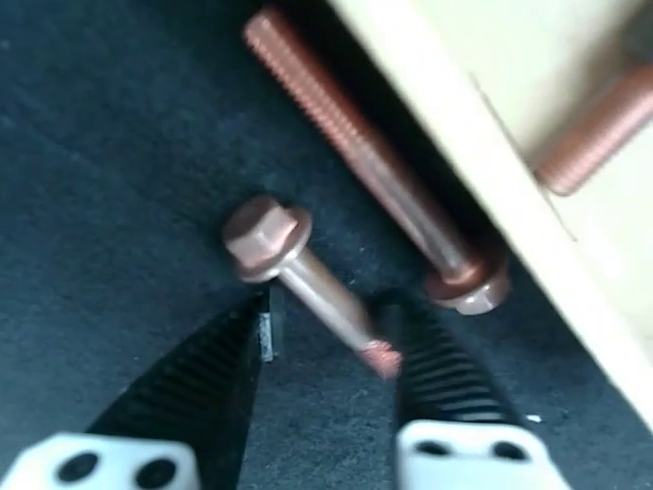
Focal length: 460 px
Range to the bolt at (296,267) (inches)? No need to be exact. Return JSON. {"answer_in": 4}
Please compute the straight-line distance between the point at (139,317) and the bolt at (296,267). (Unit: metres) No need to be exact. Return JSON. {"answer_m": 0.05}
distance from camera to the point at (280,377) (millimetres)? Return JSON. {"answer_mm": 131}
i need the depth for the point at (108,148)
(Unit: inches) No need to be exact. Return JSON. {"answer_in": 4}
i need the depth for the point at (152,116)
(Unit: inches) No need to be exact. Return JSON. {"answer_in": 4}
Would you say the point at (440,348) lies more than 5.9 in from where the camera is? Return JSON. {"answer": false}
